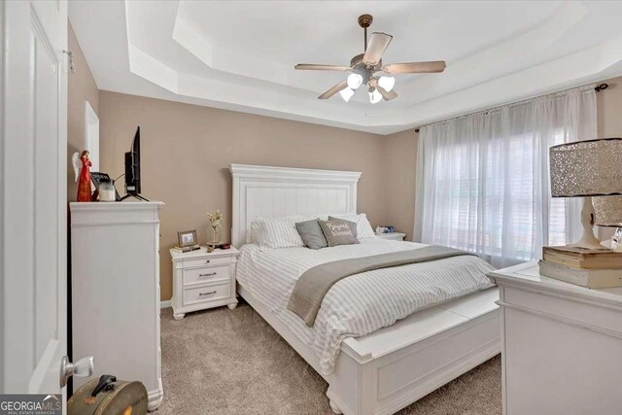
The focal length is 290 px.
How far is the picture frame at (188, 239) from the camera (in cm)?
327.7
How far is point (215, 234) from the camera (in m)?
3.520
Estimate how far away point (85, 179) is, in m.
1.702
